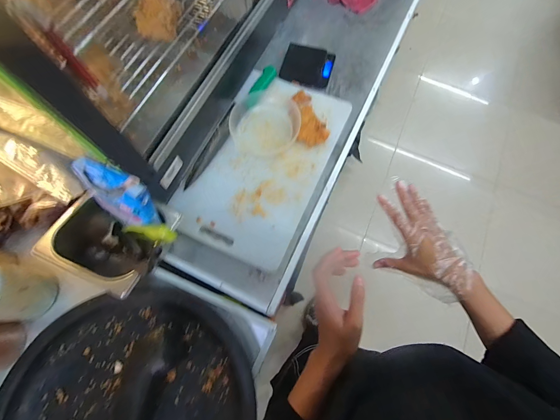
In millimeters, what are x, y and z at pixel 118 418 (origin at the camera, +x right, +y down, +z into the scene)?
(-245, 318, 422)

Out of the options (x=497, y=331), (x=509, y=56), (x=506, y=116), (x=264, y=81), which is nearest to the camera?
(x=497, y=331)

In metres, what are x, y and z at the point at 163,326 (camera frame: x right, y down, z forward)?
(-0.181, 0.180, 0.427)

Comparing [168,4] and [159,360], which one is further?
[168,4]

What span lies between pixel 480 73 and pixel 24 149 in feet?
8.740

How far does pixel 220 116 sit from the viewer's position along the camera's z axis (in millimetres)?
649

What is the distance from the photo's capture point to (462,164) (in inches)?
76.75

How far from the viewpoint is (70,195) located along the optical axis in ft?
1.577

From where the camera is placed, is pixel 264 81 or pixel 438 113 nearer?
pixel 264 81

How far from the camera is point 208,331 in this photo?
455mm

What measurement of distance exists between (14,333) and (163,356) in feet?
0.987

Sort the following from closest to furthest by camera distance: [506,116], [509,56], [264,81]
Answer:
[264,81] → [506,116] → [509,56]

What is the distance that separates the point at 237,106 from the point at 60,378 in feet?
1.951

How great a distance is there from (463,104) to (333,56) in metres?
1.630

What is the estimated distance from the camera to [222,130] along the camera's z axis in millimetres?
646

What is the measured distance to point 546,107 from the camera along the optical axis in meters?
1.801

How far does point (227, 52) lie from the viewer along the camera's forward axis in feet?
1.904

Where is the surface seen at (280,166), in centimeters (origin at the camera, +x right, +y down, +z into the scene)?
(0.1, -9.5, 59.6)

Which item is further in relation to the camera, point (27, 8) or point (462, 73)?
point (462, 73)

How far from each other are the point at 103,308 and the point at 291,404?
0.341m

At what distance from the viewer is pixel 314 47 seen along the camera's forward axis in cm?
72.2

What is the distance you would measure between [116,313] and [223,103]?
0.490 meters

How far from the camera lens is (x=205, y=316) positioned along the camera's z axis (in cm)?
46.1
